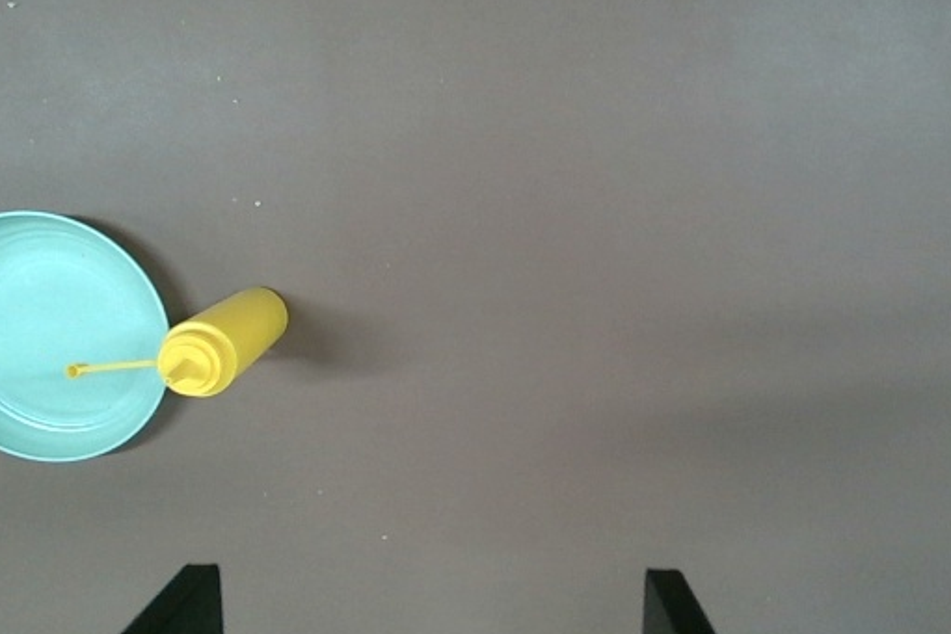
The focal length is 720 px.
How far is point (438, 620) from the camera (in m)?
0.631
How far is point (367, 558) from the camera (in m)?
0.618
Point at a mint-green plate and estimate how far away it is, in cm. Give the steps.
Position in the image: (26, 292)
Edges: (39, 212), (39, 460)
Apparent size = 460 − 212 = 248 px
Real size ≈ 19.7 cm
Depth = focal length × real size ÷ apparent size = 720 × 19.7 ÷ 248 = 57.2 cm
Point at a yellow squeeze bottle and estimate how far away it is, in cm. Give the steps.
Position in the image: (209, 348)
Edges: (199, 314), (246, 365)
Apparent size = √((246 − 199)² + (365 − 314)²) = 69 px
Real size ≈ 4.3 cm
Depth = focal length × real size ÷ apparent size = 720 × 4.3 ÷ 69 = 44.9 cm
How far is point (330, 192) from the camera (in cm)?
55.3
